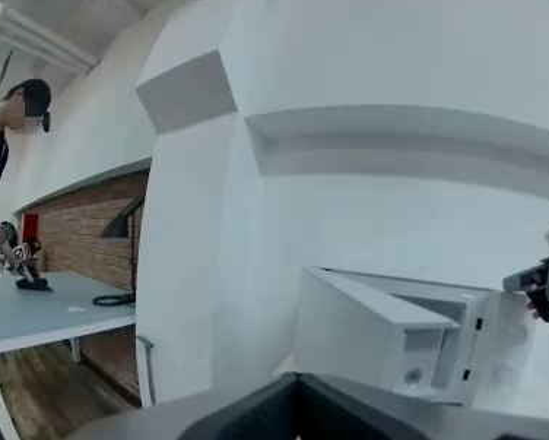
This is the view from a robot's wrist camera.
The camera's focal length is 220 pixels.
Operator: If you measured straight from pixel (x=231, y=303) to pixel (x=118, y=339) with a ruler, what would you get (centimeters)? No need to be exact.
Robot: 100 centimeters
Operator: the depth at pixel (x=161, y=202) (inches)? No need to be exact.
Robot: 31 inches
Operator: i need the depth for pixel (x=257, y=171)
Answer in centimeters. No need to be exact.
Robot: 83 centimeters
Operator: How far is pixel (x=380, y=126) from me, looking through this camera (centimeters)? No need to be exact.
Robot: 66 centimeters
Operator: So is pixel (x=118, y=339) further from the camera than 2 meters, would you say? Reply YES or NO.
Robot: NO
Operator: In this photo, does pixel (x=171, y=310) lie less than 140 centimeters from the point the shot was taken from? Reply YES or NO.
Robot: YES
